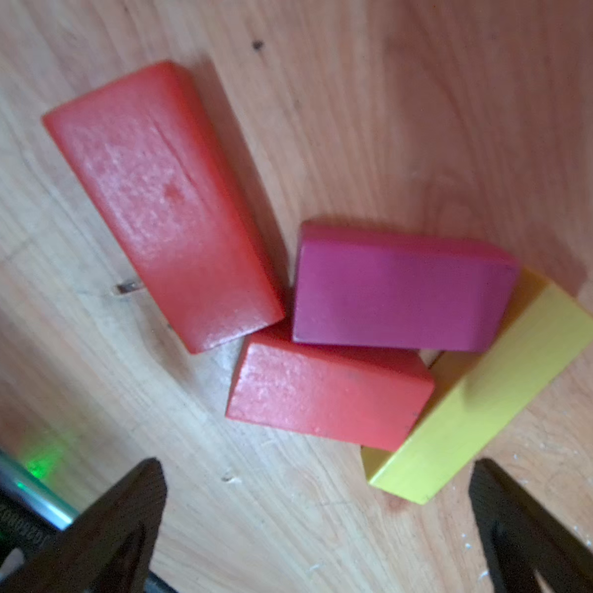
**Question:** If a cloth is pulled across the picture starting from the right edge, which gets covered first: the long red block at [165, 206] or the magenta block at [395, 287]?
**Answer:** the magenta block

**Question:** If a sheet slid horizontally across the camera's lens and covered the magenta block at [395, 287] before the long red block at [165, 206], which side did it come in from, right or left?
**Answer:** right

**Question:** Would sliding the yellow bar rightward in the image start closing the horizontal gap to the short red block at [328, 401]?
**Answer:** no

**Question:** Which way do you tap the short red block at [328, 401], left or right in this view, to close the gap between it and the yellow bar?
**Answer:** right

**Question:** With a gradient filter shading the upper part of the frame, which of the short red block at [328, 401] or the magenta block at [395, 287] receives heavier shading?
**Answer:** the magenta block

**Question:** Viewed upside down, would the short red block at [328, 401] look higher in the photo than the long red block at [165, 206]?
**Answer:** yes

